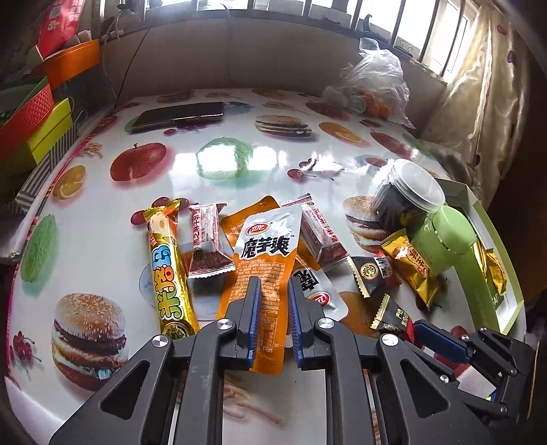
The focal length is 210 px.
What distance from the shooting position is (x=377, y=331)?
119 millimetres

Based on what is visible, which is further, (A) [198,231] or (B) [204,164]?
(B) [204,164]

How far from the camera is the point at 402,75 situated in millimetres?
308

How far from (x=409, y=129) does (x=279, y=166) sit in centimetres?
67.2

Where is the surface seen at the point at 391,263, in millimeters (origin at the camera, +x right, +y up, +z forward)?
(115, -31, 178)

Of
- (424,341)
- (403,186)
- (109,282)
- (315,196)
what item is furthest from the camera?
(315,196)

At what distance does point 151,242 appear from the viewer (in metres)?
0.139

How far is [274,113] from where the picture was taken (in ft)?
1.113

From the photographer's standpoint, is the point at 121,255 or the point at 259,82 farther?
the point at 259,82

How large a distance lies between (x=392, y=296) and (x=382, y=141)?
1.038ft

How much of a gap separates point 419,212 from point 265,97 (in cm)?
38.5

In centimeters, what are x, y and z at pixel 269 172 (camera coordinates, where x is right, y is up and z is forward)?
(-0.2, 6.6, 23.2)

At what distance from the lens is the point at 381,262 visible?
0.149m

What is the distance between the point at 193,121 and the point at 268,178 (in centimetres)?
18.3

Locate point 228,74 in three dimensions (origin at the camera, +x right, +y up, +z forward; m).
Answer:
(-0.109, 0.388, 0.414)

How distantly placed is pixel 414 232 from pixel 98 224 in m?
0.326

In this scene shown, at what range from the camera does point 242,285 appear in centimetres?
13.7

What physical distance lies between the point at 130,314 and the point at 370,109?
57.9cm

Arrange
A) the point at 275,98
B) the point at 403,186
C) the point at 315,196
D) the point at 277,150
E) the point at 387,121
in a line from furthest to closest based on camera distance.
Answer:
the point at 387,121 → the point at 275,98 → the point at 277,150 → the point at 315,196 → the point at 403,186

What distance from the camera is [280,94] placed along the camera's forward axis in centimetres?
41.9

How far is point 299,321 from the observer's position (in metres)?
0.081

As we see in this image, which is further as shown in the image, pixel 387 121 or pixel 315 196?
pixel 387 121

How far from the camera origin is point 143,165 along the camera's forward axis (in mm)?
217
